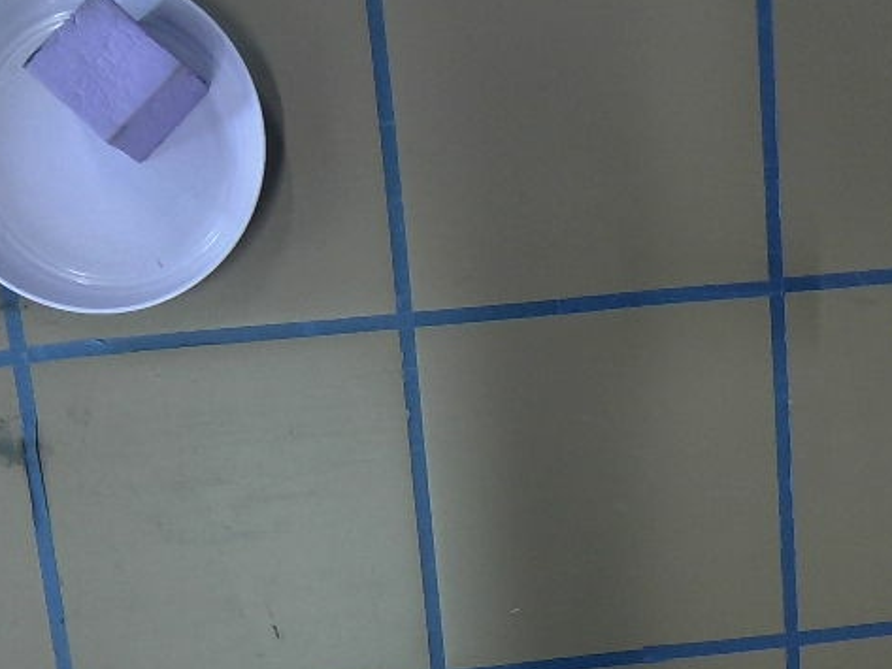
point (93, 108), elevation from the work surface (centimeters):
6.1
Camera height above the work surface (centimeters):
55.7
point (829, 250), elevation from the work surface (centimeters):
0.0
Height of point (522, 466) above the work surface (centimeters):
0.0
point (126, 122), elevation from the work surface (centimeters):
5.8
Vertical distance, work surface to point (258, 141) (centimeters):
1.6
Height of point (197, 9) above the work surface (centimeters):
2.1
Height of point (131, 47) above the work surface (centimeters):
6.0
